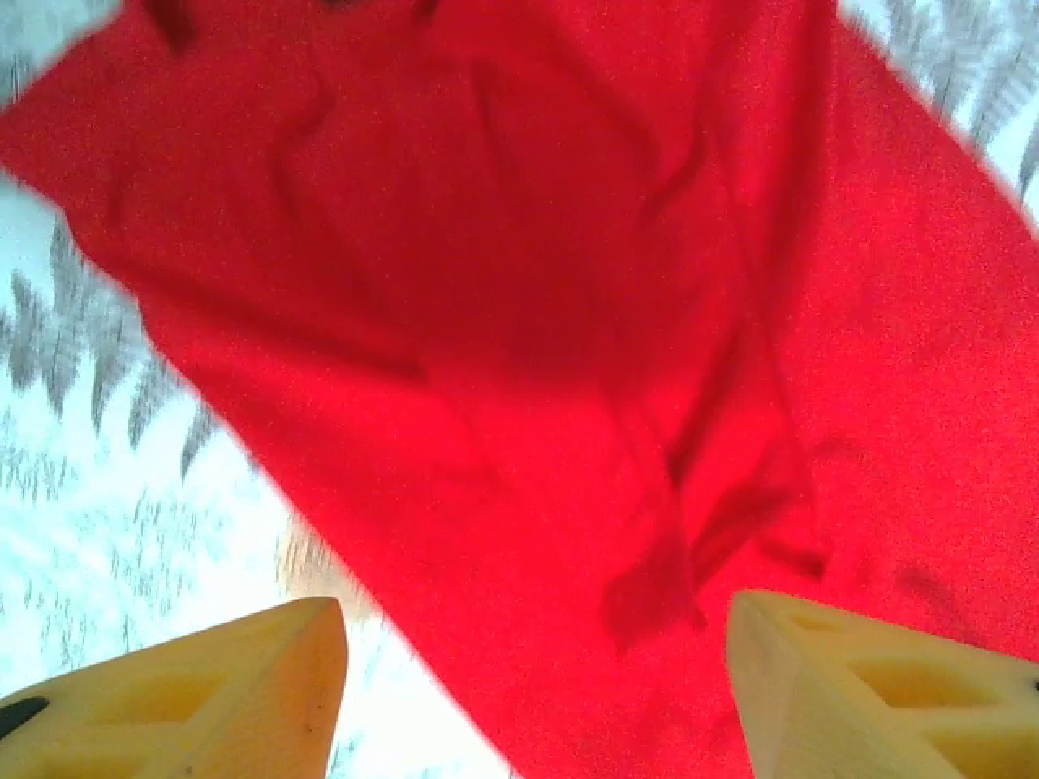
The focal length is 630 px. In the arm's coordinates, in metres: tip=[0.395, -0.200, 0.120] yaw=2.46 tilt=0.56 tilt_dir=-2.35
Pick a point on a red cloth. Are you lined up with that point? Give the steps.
Red cloth: at (536, 325)
Where the gripper would land: (514, 538)
Offset right in the picture ≈ 0.008 m
Offset up in the picture ≈ 0.065 m
Picture right, in the arm's axes = (cos(yaw), sin(yaw)) = (cos(2.46), sin(2.46)) = (-0.777, 0.630)
Picture up, in the arm's axes = (-sin(yaw), cos(yaw)) = (-0.630, -0.777)
Move = offset right * picture right + offset up * picture up = 0.008 * (-0.777, 0.630) + 0.065 * (-0.630, -0.777) = (-0.047, -0.045) m
Target = tip + move = (0.395, -0.200) + (-0.047, -0.045) = (0.348, -0.245) m
Length of the move = sqrt((-0.047)^2 + (-0.045)^2) = 0.065 m
Lined up (within 0.02 m)? 0.065 >= 0.02, so no
